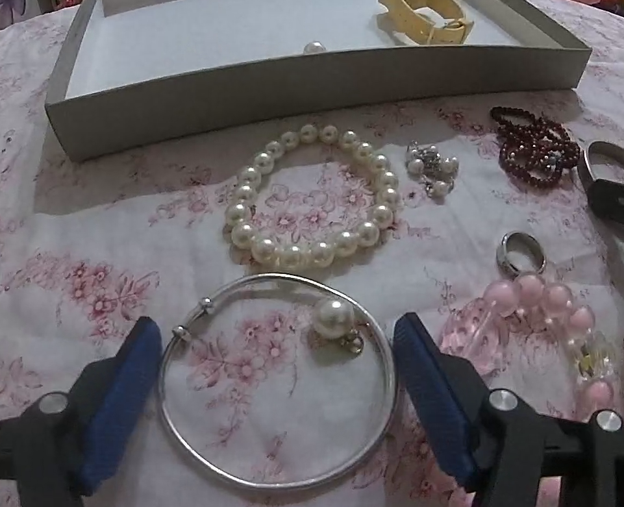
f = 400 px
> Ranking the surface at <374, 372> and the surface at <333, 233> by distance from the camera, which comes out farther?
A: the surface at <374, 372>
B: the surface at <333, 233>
B: the surface at <333, 233>
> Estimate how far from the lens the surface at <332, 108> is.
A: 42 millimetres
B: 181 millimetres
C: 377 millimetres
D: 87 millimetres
B: 181 millimetres
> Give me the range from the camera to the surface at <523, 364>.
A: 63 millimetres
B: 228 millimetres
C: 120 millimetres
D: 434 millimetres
C: 120 millimetres
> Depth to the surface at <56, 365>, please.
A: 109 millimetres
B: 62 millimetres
A: 109 millimetres
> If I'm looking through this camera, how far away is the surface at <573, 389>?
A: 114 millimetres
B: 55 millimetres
A: 114 millimetres
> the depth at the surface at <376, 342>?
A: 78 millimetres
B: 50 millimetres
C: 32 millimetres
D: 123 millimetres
D: 123 millimetres
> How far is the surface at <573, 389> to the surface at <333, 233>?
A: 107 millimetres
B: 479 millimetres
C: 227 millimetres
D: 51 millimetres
A: 107 millimetres
